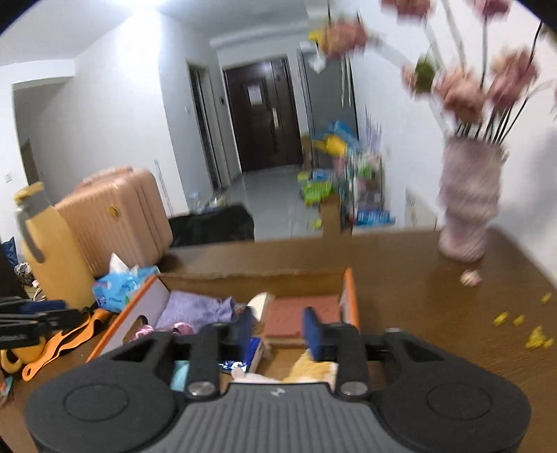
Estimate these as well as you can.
> How do the suitcase near 115,216 and pixel 114,150 compare, which is closer to the camera?
the suitcase near 115,216
> Of the two, the box near 351,299 and pixel 138,126, which is closest to the camera?
the box near 351,299
> How far does the camera sit from pixel 185,120? No need to be exact.
271 cm
> Is pixel 155,127 farther from the camera than pixel 91,324, or is it the other way around?
pixel 155,127
> what's the real distance pixel 91,324 to the suitcase near 115,216
No need to be exact.
23 cm
> Quick one: depth of pixel 476,309? No need to be exact.
31 cm
> Estimate how far pixel 185,120 lies from the box near 351,299 in the physical scene. No need to be exact.
317 cm
> I'd like to know the distance between pixel 155,127 and pixel 114,150. No need to be exact.
67 cm
